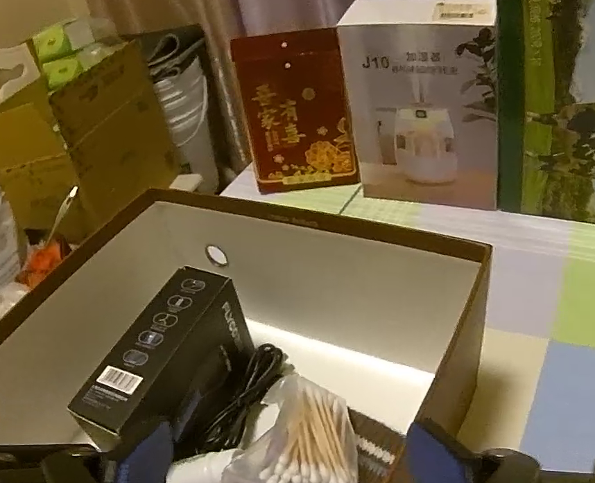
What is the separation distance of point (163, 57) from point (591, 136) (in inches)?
46.95

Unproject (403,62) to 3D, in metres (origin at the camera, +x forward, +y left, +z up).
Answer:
(0.415, -0.089, 0.152)

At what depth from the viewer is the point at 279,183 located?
1.798ft

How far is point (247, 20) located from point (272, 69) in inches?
42.91

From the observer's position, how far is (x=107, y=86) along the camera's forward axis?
1.104m

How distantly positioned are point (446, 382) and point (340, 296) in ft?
0.430

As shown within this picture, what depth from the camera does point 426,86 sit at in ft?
1.375

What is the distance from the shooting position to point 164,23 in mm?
1615

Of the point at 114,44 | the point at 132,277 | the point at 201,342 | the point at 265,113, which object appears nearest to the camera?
the point at 201,342

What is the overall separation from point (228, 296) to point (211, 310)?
0.019 meters

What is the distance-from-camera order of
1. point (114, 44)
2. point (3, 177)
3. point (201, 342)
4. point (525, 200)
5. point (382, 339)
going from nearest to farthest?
point (201, 342), point (382, 339), point (525, 200), point (3, 177), point (114, 44)

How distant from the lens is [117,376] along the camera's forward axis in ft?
0.904

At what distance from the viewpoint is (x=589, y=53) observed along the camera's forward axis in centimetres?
33.8

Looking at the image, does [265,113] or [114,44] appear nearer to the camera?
[265,113]

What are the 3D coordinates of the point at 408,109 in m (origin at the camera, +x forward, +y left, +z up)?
(0.441, -0.097, 0.118)

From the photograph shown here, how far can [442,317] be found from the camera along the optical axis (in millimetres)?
295

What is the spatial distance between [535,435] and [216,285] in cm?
22.4

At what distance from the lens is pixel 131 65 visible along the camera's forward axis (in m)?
1.191

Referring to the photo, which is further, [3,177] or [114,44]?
[114,44]

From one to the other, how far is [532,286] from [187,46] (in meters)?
1.271

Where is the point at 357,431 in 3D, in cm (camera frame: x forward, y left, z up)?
(28.9, -3.6, -11.1)

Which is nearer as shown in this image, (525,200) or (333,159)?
(525,200)

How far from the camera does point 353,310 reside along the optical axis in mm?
334
